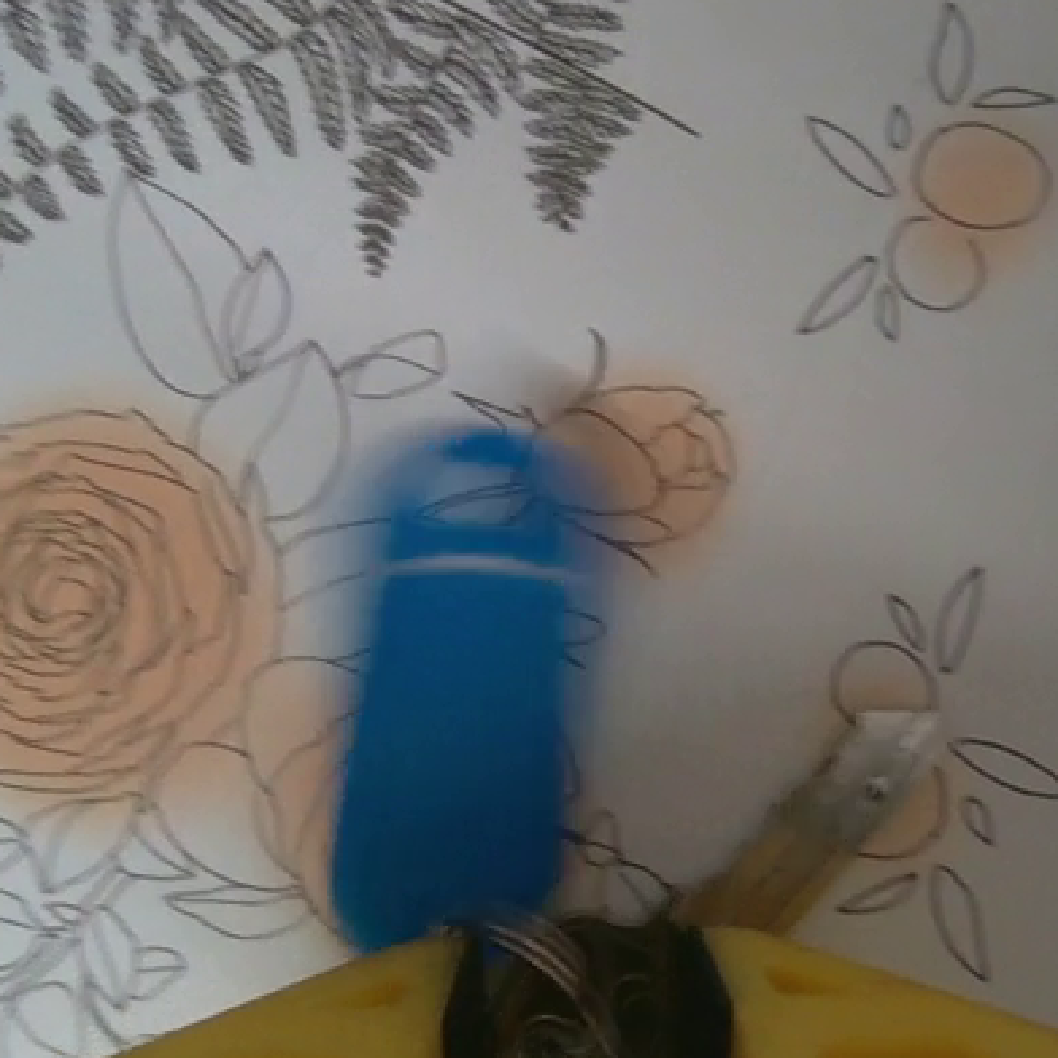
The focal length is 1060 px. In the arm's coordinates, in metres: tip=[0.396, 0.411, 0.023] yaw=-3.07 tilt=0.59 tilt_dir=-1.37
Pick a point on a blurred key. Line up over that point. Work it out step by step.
Blurred key: pixel (457, 705)
Where the gripper would land: (588, 972)
Offset right in the image ≈ -0.012 m
Offset up in the image ≈ 0.025 m
Image right, in the arm's axes = (cos(yaw), sin(yaw)) = (cos(-3.07), sin(-3.07)) = (-0.997, -0.072)
Image up, in the arm's axes = (-sin(yaw), cos(yaw)) = (0.072, -0.997)
Move = offset right * image right + offset up * image up = -0.012 * (-0.997, -0.072) + 0.025 * (0.072, -0.997) = (0.014, -0.024) m
New position = tip + move = (0.396, 0.411) + (0.014, -0.024) = (0.410, 0.387) m
Length of the move = sqrt(0.014^2 + (-0.024)^2) = 0.028 m
Lined up already (within 0.02 m)? 0.028 >= 0.02, so no
